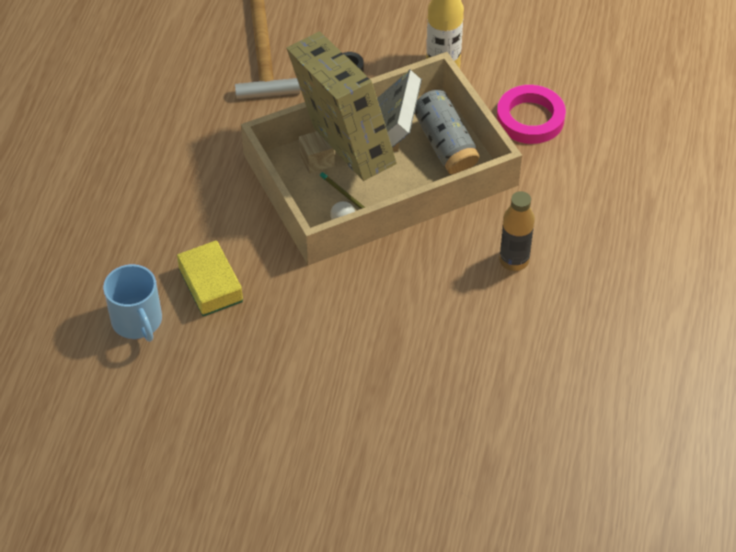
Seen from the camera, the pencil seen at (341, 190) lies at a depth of 2.56 metres.
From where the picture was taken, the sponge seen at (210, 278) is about 2.42 metres away.
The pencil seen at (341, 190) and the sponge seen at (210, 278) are 0.28 metres apart.
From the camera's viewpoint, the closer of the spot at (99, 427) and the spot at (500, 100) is the spot at (99, 427).
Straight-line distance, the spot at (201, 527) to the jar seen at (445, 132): 0.78 metres.
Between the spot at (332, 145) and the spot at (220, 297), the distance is 0.33 metres.
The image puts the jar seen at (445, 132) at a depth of 2.56 metres.
